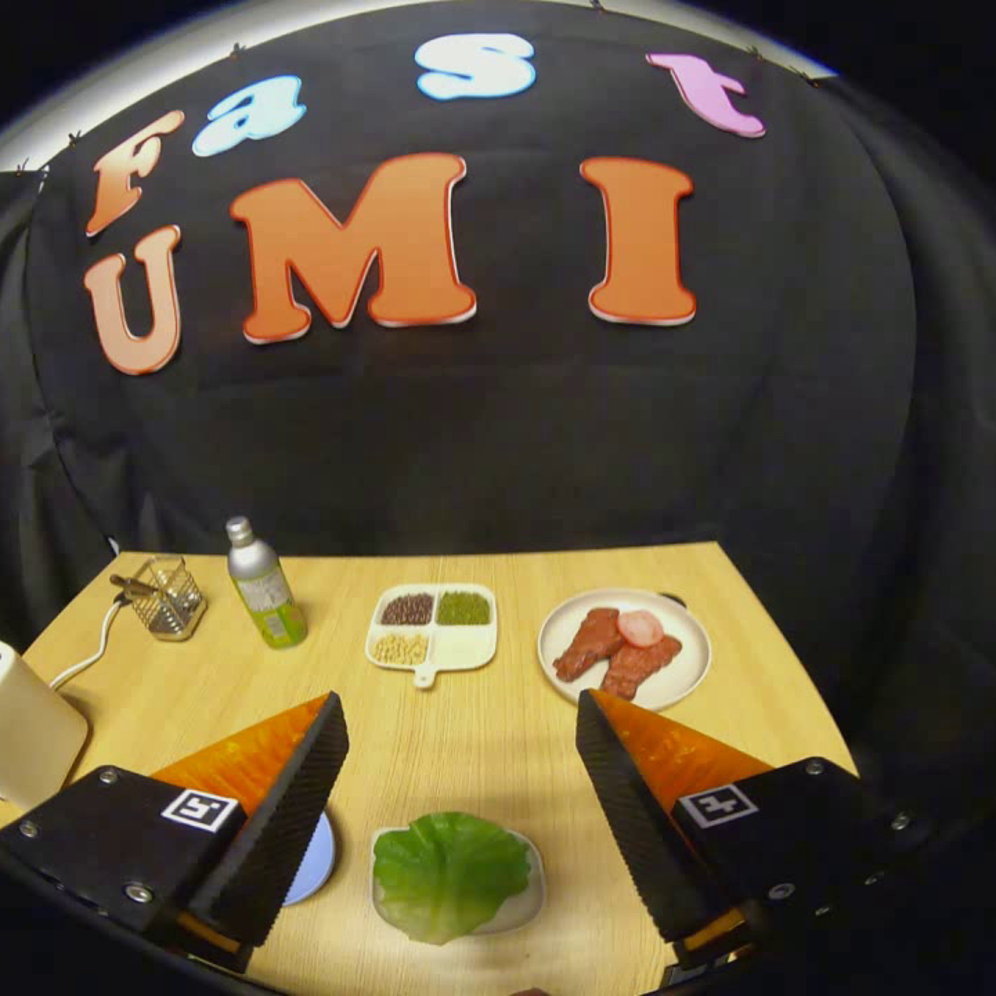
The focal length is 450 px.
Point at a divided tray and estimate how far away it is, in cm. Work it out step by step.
Location: (435, 631)
Endpoints: (368, 635), (497, 635)
Size in the image = 497 - 368 = 129 px
Physical size ≈ 16.4 cm
Distance = focal length * physical size / size in the image = 450 * 16.4 / 129 = 57.2 cm
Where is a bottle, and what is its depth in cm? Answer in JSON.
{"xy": [264, 584], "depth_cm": 49.2}
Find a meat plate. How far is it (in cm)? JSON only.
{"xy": [624, 648], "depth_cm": 48.0}
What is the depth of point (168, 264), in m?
0.544
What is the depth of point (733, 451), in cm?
61.8
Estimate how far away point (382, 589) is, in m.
0.672
